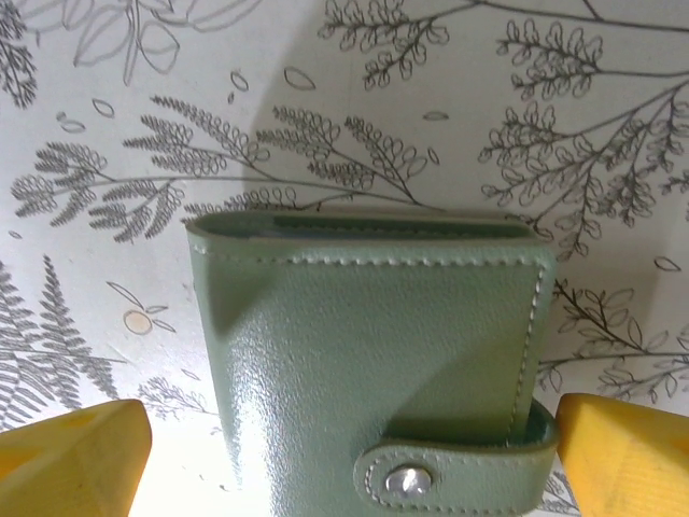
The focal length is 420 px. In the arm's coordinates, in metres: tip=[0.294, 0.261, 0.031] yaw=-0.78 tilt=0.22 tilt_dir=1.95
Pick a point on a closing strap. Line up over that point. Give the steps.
Closing strap: at (422, 478)
Where the gripper would land: (352, 418)
Gap right in the picture ≈ 0.016 m
Gap up in the picture ≈ -0.006 m
Picture right, in the arm's axes = (cos(yaw), sin(yaw)) = (cos(-0.78), sin(-0.78)) = (0.711, -0.703)
Picture up, in the arm's axes = (-sin(yaw), cos(yaw)) = (0.703, 0.711)
Move = gap right × picture right + gap up × picture up = 0.016 × (0.711, -0.703) + (-0.006) × (0.703, 0.711) = (0.007, -0.016) m
Goal = tip + move = (0.294, 0.261) + (0.007, -0.016) = (0.301, 0.245) m
Distance to move = √(0.007² + (-0.016)²) = 0.017 m
Lined up before the move (within 0.02 m)? 0.017 < 0.02, so yes
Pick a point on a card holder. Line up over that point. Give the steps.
Card holder: at (374, 344)
Where the gripper would land: (352, 418)
Gap right in the picture ≈ 0.005 m
Gap up in the picture ≈ 0.022 m
Picture right, in the arm's axes = (cos(yaw), sin(yaw)) = (cos(-0.78), sin(-0.78)) = (0.711, -0.703)
Picture up, in the arm's axes = (-sin(yaw), cos(yaw)) = (0.703, 0.711)
Move = gap right × picture right + gap up × picture up = 0.005 × (0.711, -0.703) + 0.022 × (0.703, 0.711) = (0.019, 0.012) m
Goal = tip + move = (0.294, 0.261) + (0.019, 0.012) = (0.313, 0.273) m
Distance to move = √(0.019² + 0.012²) = 0.022 m
Lined up before the move (within 0.02 m)? 0.022 ≥ 0.02, so no
